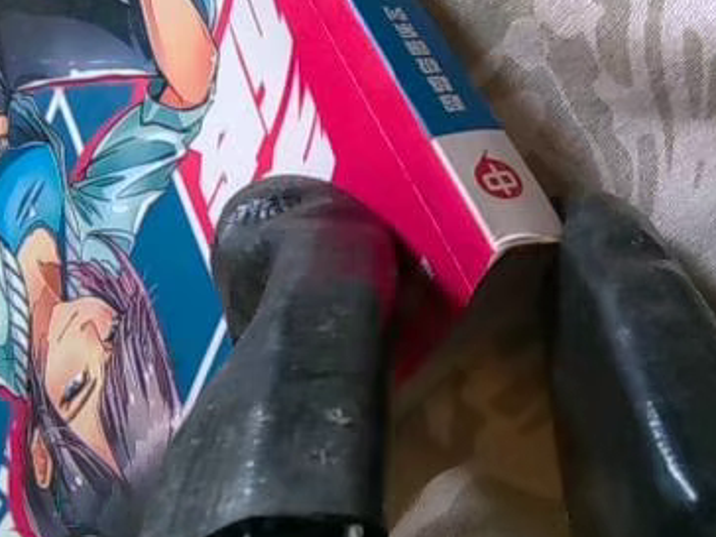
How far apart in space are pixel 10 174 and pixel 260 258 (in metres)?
0.100

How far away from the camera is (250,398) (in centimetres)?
6.4

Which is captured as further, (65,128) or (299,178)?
(65,128)

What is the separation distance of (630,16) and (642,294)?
0.107ft

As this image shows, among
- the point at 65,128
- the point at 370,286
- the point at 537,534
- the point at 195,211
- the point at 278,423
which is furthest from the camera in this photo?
the point at 65,128

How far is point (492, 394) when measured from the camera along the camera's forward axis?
99 mm

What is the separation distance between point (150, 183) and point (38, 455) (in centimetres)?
5.7

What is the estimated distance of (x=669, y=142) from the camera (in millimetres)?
87

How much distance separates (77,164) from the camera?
0.162m

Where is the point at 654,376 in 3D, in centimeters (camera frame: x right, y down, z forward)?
(2.8, 1.0, 7.3)

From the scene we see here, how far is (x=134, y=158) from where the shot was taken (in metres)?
0.150

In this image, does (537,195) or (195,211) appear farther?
(195,211)

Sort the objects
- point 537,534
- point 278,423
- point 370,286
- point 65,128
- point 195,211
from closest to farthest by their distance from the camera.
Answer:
point 278,423, point 370,286, point 537,534, point 195,211, point 65,128

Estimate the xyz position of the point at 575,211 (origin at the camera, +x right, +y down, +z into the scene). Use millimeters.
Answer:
(26, -7, 93)

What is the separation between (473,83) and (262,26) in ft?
0.128

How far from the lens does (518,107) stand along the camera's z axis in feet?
0.322

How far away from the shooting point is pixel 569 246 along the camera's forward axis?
0.091 metres

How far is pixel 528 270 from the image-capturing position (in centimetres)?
9.3

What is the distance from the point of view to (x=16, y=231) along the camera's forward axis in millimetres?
175

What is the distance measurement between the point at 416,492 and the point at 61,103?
0.362 feet

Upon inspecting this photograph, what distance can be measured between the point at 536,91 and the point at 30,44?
0.127 meters

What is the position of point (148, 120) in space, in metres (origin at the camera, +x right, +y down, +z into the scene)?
(-0.038, -0.027, 0.149)

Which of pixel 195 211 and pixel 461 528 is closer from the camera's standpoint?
pixel 461 528
